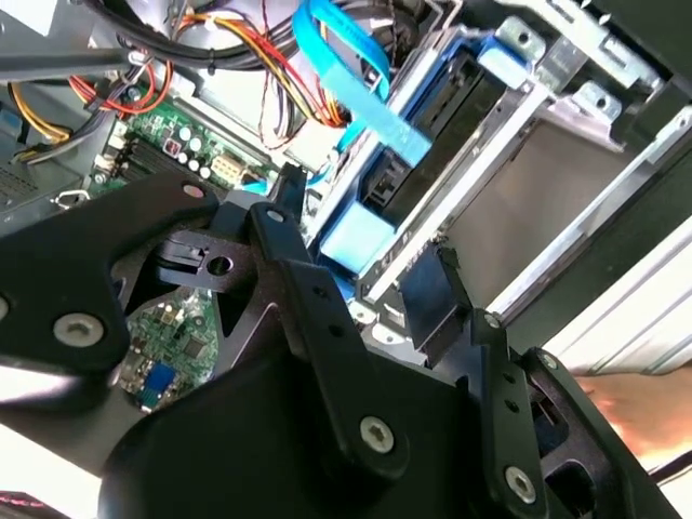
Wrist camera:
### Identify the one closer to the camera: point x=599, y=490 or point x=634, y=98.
point x=599, y=490

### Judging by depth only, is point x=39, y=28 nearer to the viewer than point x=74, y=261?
no

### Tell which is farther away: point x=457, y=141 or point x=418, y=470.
point x=457, y=141

